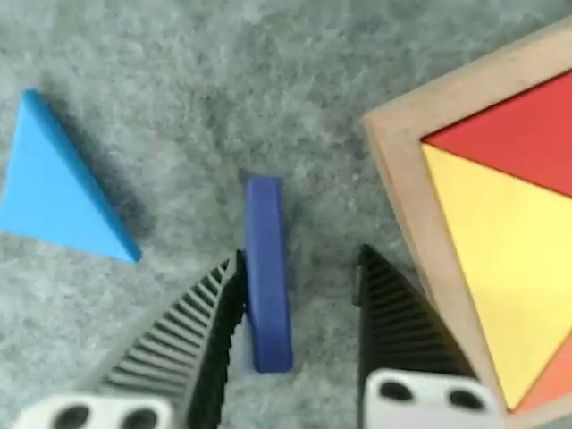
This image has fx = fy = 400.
Prompt: How far from the camera would you say the light blue triangle @ <54, 183> is?
Response: 0.097 metres.

Prompt: Next, the distance between the light blue triangle @ <54, 183> and point <145, 189>.
Response: 0.021 metres.

Prompt: Would you say point <129, 209> lies more than 0.21 metres from where the camera is?
Response: Nope.

Prompt: Depth of point <145, 189> from the viewer?
Response: 0.109 metres.

Prompt: What's the straight distance from point <88, 16> over to point <223, 309>?
Response: 0.076 metres.

Prompt: What's the camera depth reading for point <147, 242>?
Response: 0.114 metres.

